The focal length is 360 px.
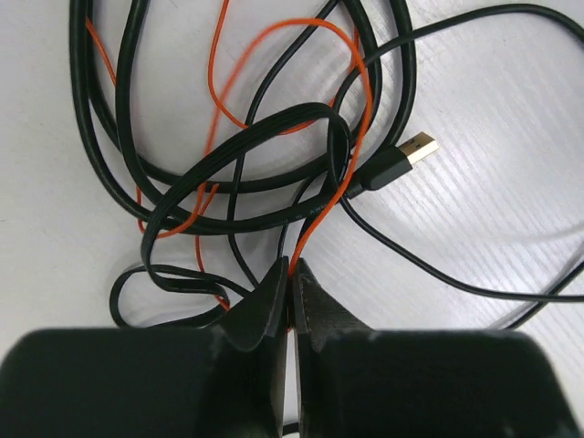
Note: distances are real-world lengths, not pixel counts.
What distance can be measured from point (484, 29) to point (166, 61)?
130mm

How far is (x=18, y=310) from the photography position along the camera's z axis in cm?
19.6

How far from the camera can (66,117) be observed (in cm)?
15.9

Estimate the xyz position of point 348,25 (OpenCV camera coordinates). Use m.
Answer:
(0.021, -0.079, 0.141)

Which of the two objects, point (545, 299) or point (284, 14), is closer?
point (284, 14)

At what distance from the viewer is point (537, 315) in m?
0.186

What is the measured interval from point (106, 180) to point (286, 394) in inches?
5.98

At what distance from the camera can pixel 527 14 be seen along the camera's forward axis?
13.8 centimetres

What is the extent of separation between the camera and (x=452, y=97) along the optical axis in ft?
0.492

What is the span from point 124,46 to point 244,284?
0.390 feet

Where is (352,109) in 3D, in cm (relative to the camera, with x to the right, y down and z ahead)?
(2.5, -4.9, 15.3)

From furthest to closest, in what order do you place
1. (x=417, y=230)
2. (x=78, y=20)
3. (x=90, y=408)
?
(x=417, y=230) → (x=78, y=20) → (x=90, y=408)

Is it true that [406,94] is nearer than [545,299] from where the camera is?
Yes

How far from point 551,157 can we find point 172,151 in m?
0.170

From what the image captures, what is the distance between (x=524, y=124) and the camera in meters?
0.153

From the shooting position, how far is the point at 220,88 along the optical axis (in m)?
0.152

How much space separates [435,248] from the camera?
0.571 feet
